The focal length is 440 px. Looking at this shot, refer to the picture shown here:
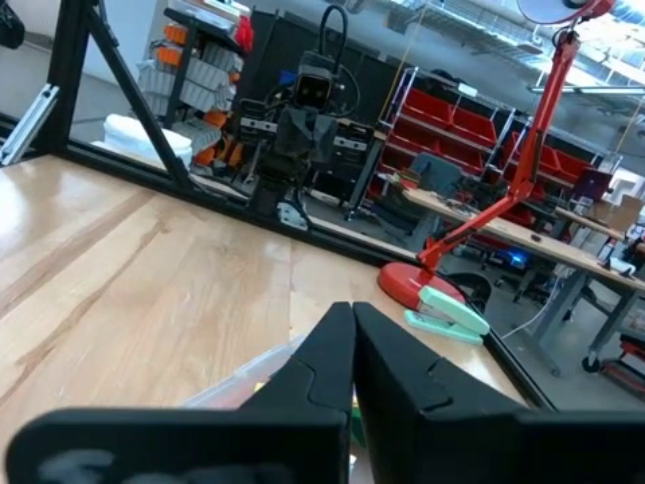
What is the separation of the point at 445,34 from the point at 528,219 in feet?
7.072

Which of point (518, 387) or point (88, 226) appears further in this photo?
point (518, 387)

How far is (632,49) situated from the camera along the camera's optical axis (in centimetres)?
441.9

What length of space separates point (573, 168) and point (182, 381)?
17.153ft

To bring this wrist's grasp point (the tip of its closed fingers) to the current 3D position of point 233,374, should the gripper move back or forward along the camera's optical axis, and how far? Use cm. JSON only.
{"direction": "forward", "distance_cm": 22.7}

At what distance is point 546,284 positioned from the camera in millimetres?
4190

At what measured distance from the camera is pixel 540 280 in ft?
13.796

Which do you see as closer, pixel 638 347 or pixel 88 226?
pixel 88 226

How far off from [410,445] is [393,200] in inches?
148.71

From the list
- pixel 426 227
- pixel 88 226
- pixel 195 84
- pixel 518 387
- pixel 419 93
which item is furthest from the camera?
pixel 419 93

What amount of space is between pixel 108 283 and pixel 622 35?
18.030ft

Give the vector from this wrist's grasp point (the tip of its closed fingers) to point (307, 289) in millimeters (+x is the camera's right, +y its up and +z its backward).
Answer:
(-28, -45, -479)

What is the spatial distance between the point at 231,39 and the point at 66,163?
213.8 centimetres

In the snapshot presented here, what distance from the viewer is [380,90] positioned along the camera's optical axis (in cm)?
435.2

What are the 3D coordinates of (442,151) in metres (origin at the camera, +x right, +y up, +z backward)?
(1.221, 0.924, -4.489)

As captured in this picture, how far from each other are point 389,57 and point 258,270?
4389 millimetres

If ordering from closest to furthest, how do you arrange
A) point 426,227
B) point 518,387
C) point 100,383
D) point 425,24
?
point 100,383 < point 518,387 < point 426,227 < point 425,24

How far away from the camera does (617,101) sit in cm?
496.5

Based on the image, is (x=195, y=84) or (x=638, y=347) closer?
(x=195, y=84)

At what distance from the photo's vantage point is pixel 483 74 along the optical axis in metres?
4.802

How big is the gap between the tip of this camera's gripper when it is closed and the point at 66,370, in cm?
27.9

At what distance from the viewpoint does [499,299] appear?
3928 mm

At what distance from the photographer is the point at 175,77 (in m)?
2.509

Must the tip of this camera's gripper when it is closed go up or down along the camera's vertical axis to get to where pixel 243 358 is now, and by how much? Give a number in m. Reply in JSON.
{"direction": "down", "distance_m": 0.087}

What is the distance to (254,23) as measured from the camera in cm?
323.3

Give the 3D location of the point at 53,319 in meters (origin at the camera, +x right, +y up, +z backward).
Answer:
(-0.219, -0.063, -0.343)

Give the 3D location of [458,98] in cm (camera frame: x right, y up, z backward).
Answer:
(140.0, 147.3, -453.3)
